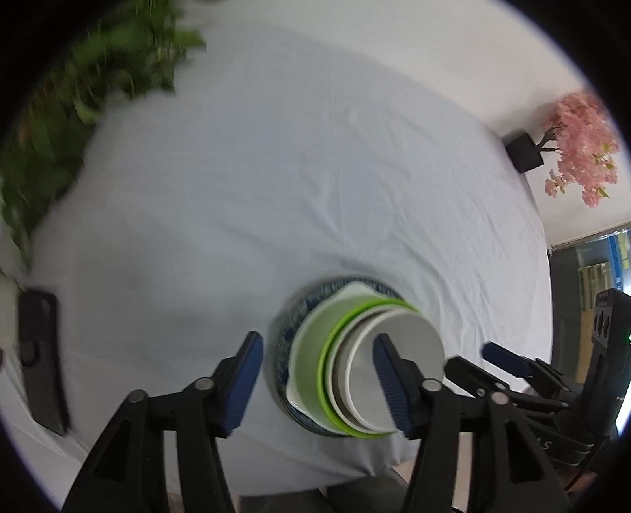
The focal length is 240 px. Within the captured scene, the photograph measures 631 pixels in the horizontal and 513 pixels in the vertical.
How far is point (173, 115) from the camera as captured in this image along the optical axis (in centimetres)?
22.7

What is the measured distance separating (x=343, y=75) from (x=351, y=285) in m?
0.39

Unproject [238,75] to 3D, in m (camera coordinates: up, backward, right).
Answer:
(0.303, -0.267, -0.118)

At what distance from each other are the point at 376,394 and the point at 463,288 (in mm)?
252

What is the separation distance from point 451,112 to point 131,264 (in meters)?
0.70

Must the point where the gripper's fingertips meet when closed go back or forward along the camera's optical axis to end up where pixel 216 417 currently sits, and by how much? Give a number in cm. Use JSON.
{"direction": "back", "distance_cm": 6.6}

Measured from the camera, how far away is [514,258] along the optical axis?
16.32 inches

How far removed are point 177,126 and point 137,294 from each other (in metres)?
0.21

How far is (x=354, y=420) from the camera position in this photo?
0.16 meters

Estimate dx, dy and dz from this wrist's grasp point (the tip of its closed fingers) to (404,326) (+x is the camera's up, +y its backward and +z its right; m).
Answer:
(-0.009, -0.054, 0.072)

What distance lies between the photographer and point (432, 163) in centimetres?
35.6

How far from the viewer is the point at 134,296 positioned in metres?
0.19

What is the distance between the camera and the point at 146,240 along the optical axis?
0.20m

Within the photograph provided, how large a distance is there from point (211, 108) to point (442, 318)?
42.7 cm

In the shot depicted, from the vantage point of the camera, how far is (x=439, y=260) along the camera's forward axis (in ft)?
1.04

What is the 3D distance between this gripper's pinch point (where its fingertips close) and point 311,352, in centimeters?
6.7

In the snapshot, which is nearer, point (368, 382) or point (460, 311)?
point (368, 382)

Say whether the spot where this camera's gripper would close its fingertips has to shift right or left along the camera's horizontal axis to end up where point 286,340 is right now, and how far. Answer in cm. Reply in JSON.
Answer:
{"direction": "left", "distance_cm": 2.6}

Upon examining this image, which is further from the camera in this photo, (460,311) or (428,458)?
(460,311)

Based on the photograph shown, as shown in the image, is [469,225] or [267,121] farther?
[469,225]

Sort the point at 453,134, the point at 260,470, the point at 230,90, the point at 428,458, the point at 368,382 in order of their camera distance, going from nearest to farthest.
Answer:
the point at 428,458, the point at 368,382, the point at 260,470, the point at 230,90, the point at 453,134

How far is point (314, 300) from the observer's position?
0.23 m

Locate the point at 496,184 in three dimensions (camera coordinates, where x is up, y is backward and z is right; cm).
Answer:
(21.3, -44.2, 44.3)

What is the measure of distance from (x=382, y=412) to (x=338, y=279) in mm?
143

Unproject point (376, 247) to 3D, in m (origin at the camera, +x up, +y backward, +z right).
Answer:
(0.030, -0.284, 0.074)

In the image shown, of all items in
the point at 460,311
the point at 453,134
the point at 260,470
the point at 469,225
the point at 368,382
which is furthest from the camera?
the point at 453,134

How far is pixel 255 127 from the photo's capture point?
0.26 metres
